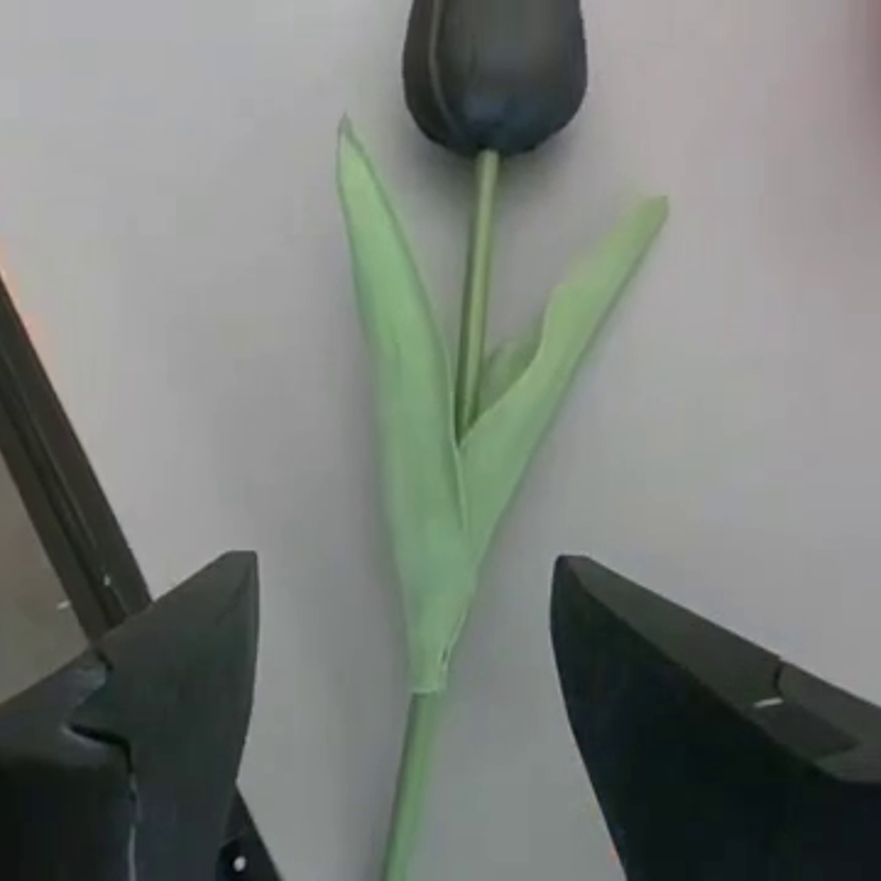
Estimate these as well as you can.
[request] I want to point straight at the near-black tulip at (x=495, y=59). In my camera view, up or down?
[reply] up
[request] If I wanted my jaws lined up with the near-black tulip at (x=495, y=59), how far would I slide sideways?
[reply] 2cm right
